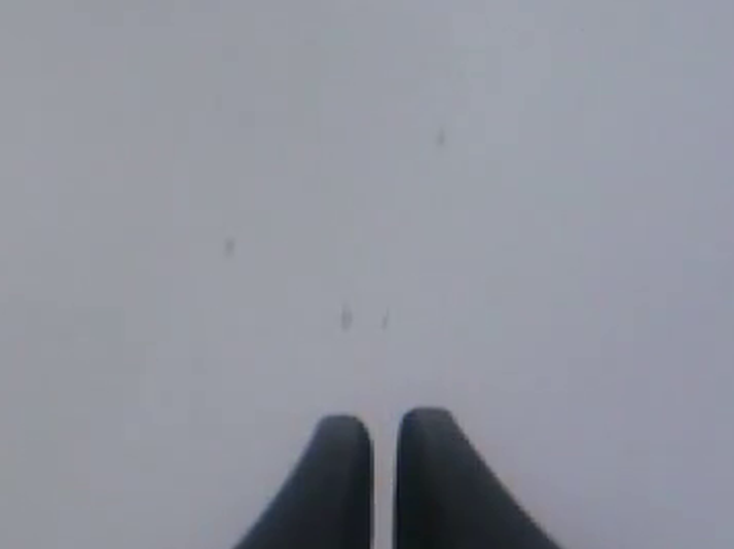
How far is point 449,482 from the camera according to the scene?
0.097 meters

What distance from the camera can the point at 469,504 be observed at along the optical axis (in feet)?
0.309

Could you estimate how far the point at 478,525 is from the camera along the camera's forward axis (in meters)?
0.089

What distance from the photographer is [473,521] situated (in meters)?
0.090
